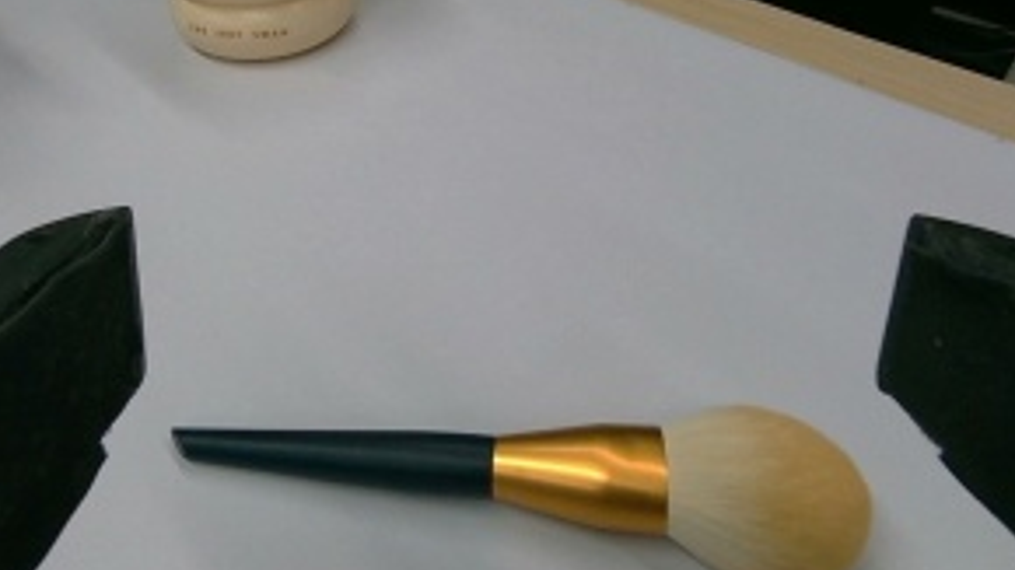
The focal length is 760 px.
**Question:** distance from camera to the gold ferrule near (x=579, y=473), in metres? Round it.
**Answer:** 0.20 m.

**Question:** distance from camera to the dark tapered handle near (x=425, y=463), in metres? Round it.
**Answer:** 0.21 m.

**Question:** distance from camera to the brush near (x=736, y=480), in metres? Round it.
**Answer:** 0.19 m.

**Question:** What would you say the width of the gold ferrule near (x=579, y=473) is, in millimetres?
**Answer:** 24 mm.

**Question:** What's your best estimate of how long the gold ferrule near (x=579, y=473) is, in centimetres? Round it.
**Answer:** 5 cm.

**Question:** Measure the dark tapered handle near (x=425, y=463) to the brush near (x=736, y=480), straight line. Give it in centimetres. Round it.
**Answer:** 8 cm.

